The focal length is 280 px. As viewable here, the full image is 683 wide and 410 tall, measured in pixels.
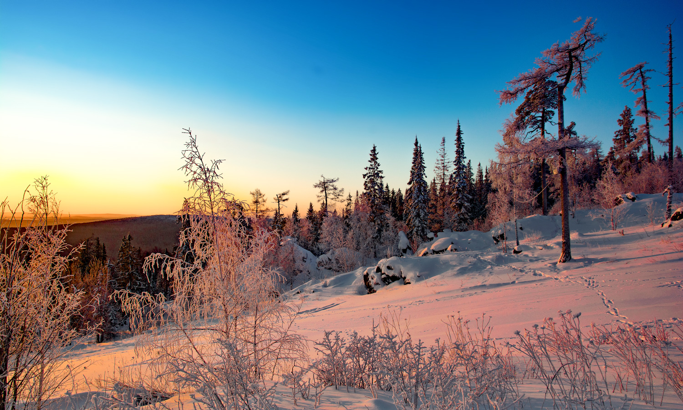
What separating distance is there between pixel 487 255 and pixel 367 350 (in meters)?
13.1

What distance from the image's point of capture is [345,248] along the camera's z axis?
26859mm

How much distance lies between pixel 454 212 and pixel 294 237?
64.9ft

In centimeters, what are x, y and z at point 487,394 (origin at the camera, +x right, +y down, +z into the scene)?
(140, 182, 265)

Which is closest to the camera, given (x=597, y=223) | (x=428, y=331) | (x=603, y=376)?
(x=603, y=376)

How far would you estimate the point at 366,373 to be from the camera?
154 inches

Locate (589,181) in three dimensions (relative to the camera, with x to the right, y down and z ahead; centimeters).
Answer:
(3399, -324, 3791)

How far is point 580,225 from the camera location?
19.1 meters

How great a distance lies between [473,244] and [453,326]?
16.3m

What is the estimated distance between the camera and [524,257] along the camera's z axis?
13.5m

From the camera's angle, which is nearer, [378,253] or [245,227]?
[245,227]

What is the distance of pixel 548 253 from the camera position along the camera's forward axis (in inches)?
537

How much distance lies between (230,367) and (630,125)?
49.4m

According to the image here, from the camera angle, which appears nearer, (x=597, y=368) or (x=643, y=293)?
(x=597, y=368)

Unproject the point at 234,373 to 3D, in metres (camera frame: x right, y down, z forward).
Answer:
(-1.10, 1.74, 2.85)

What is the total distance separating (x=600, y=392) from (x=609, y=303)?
19.6 feet

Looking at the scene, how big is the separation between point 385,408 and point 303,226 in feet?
124

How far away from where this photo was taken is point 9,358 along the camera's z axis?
411 cm

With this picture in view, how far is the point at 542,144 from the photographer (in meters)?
10.6

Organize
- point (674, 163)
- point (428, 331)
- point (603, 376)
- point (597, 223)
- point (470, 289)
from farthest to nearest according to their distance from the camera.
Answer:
point (674, 163), point (597, 223), point (470, 289), point (428, 331), point (603, 376)

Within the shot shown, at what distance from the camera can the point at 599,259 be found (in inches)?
439

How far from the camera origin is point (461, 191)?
3073cm
